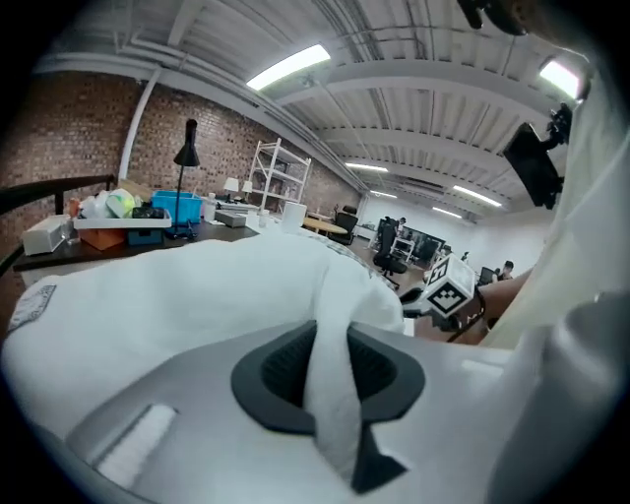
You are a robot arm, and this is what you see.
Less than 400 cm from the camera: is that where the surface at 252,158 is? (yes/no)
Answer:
Yes.
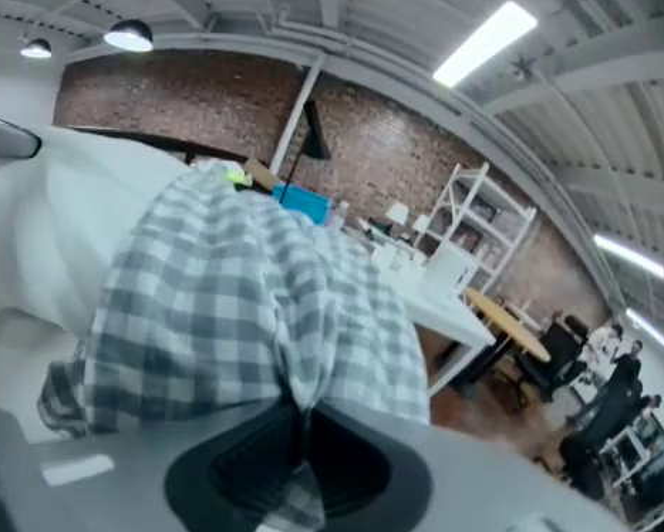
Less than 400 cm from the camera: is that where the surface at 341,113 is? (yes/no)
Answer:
Yes.
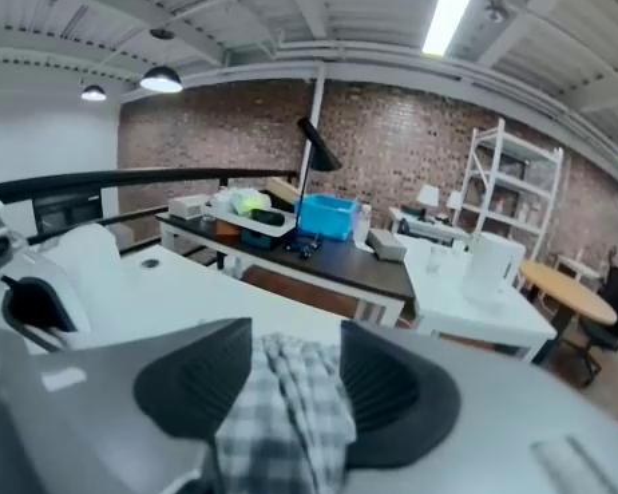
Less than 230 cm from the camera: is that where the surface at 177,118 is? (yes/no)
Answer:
No.
